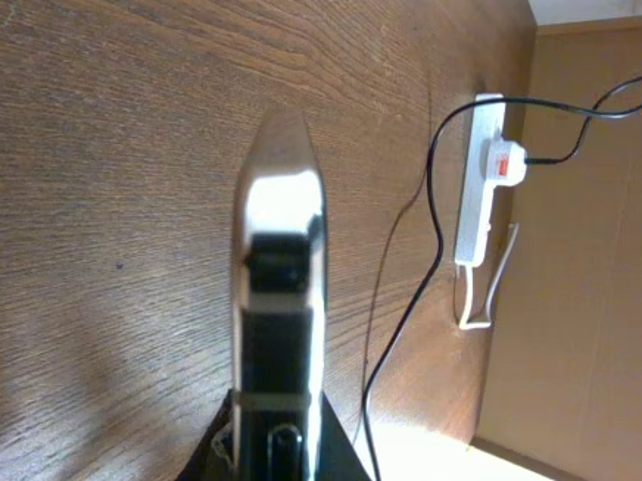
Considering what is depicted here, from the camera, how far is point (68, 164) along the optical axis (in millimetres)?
145

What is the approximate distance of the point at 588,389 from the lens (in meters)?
0.855

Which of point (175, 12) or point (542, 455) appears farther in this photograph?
point (542, 455)

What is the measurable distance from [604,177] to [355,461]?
896 mm

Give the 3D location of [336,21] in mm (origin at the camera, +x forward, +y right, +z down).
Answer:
(275, 8, -126)

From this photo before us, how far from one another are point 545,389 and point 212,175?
2.854 feet

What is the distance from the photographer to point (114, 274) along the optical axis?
0.546 ft

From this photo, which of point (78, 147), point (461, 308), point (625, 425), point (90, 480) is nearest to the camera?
point (78, 147)

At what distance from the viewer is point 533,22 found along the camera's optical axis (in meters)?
0.826

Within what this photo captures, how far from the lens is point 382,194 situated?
371mm

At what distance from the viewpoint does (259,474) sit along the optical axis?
60mm

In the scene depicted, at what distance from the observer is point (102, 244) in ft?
0.526

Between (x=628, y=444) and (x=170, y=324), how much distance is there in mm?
915

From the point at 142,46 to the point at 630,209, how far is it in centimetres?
85.5

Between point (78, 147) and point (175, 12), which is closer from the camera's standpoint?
point (78, 147)

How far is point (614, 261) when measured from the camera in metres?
0.822

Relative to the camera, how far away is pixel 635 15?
790 millimetres

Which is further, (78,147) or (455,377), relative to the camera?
(455,377)

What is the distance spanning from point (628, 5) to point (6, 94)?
89.4cm

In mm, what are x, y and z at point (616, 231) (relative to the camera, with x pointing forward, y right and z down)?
(818, 484, -15)

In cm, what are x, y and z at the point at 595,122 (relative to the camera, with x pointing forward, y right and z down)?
(82.4, 45.5, -19.6)

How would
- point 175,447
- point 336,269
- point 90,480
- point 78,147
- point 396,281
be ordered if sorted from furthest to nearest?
1. point 396,281
2. point 336,269
3. point 175,447
4. point 90,480
5. point 78,147

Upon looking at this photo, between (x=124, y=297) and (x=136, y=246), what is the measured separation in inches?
0.77
